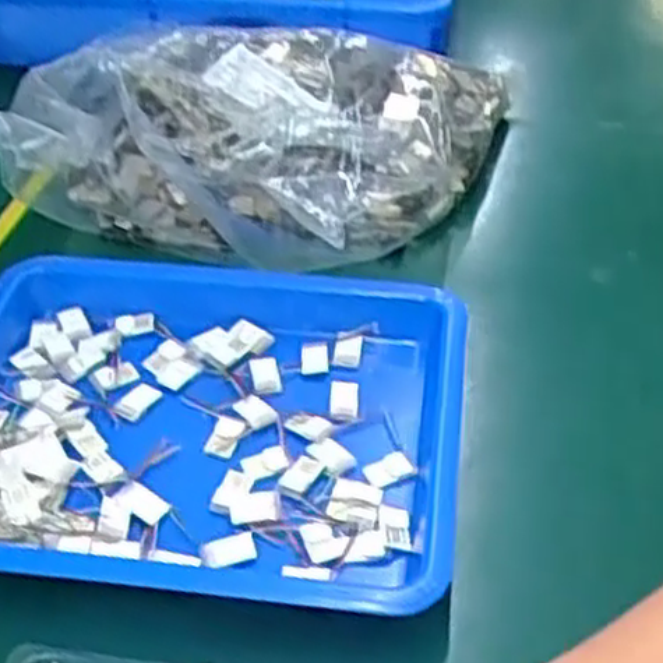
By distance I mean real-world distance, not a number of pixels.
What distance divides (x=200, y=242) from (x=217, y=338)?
84 mm

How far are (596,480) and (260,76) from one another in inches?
10.41

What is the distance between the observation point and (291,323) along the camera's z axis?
1.607 ft

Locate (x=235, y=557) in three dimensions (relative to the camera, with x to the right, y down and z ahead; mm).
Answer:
(-36, 84, 387)

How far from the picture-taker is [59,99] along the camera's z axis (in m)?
0.443

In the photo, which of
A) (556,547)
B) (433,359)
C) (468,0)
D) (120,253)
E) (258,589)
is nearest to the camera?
(258,589)

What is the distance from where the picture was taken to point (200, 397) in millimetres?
452

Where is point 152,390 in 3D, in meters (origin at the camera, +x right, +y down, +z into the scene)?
(-0.078, 0.026, 0.451)

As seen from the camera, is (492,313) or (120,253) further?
(120,253)

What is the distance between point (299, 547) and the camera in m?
0.389

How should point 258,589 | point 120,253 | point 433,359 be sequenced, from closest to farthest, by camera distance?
point 258,589
point 433,359
point 120,253

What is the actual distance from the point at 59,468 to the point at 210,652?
0.105 meters

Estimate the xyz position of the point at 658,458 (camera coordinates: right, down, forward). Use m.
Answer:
(0.137, 0.053, 0.433)

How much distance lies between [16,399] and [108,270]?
7.9 cm

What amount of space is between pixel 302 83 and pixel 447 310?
0.181 metres

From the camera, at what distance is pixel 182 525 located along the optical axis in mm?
400

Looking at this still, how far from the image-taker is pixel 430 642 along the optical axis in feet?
1.174

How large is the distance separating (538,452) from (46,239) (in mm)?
275

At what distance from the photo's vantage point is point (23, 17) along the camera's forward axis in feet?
2.135

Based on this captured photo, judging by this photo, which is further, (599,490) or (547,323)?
(547,323)

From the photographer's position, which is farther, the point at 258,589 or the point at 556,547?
the point at 556,547

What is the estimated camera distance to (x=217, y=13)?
627 millimetres

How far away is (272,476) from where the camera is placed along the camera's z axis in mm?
415
